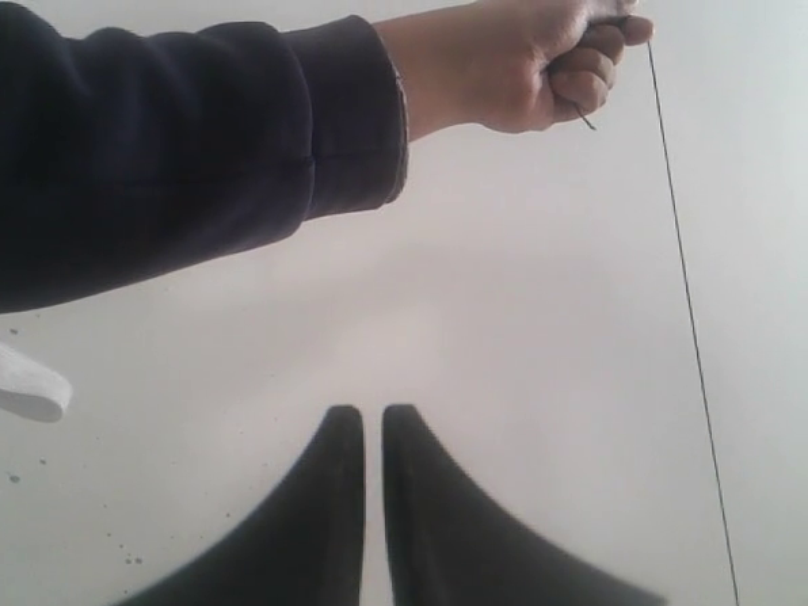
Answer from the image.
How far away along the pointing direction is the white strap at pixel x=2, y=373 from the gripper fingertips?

~33 millimeters

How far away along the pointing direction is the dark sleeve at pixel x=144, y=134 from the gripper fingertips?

~87 millimeters

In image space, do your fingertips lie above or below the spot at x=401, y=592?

above

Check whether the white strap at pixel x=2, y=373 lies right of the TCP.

no

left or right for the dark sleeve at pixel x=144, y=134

left

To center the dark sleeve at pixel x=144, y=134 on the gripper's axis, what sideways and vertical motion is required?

left by 64 millimeters, up by 48 millimeters

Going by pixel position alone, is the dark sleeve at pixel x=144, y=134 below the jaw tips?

no

